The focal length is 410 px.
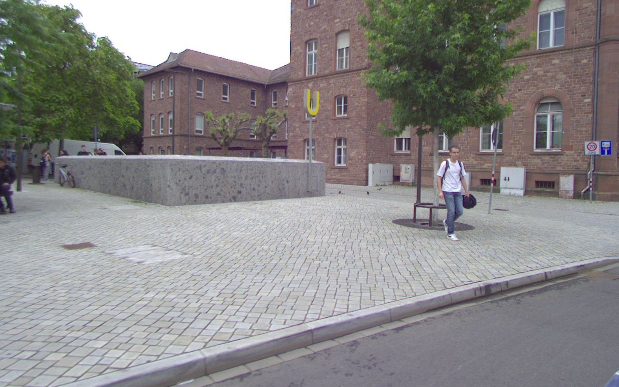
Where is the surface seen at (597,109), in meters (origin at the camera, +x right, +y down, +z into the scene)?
(13.65, -3.83, 19.45)

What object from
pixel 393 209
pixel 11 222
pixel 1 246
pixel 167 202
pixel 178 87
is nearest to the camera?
pixel 1 246

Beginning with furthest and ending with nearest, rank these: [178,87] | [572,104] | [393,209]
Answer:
[178,87] > [572,104] > [393,209]

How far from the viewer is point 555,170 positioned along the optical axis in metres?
20.7

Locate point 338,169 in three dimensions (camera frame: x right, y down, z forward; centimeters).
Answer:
(183, -152, 2667)

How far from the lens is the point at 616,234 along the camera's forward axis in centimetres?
983

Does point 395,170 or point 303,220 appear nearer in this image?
point 303,220

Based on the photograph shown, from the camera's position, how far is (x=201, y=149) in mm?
48309

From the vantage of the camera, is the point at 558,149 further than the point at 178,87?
No

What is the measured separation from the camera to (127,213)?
35.6 ft

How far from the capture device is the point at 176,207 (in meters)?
12.3

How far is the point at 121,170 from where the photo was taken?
1475cm

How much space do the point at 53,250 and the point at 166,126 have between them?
43.3 m

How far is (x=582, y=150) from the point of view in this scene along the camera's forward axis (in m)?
20.0

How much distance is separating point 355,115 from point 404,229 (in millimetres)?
17184

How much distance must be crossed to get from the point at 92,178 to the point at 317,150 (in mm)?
14827

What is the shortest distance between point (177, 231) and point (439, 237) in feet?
18.0

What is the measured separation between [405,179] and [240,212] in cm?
1615

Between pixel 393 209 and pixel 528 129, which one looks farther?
pixel 528 129

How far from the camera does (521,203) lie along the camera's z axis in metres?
17.4

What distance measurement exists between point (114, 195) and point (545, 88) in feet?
68.4

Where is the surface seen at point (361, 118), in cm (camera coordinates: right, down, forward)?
(320, -448, 2526)

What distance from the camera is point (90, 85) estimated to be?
28715mm
